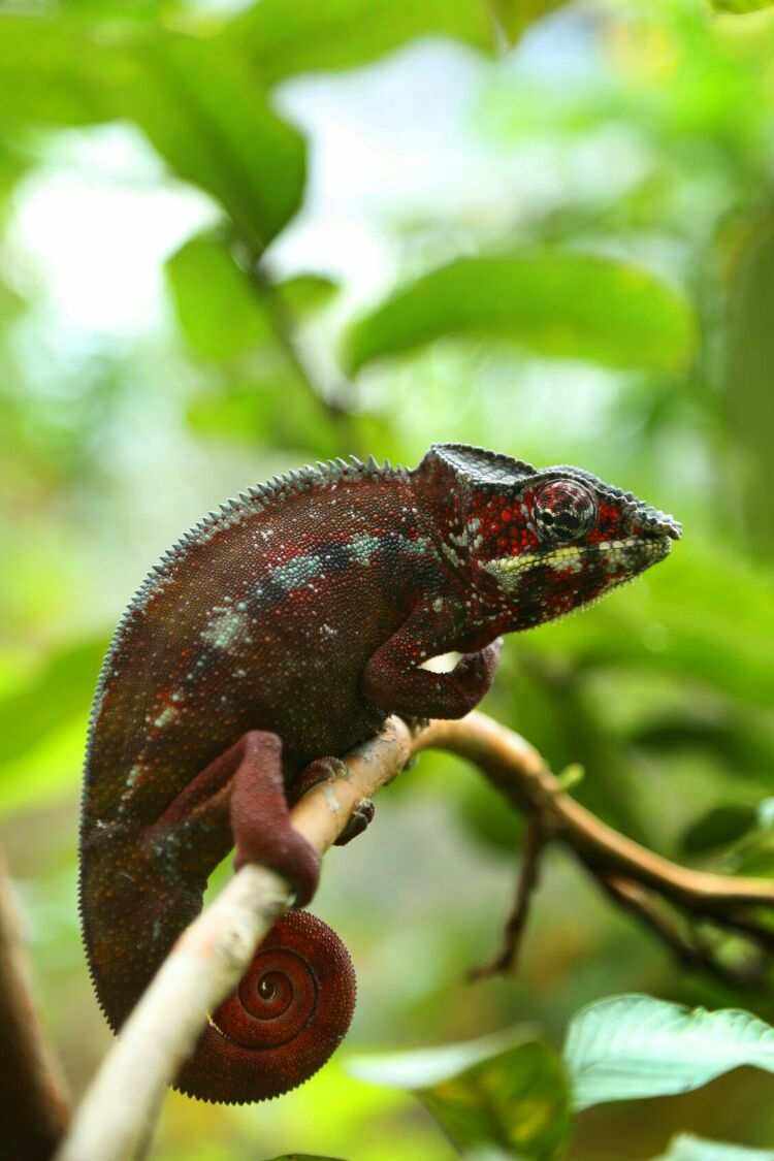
Report the depth value at the spot at pixel [340, 439]. No need to be exact.
=> ~67 cm
Guess how far the green leaf at pixel [537, 313] is from the lens. No need to be exact.
=> ~64 cm
What is the true 3D distance from the green leaf at pixel [537, 313] to the spot at pixel [340, 439]? No need to be exact.
=> ~8 cm
Which sits further from the lens, the spot at pixel [212, 119] or the spot at pixel [226, 574]?
=> the spot at pixel [212, 119]
How far from the spot at pixel [226, 574] is the spot at pixel [139, 805]? No need to be exact.
=> ~6 cm
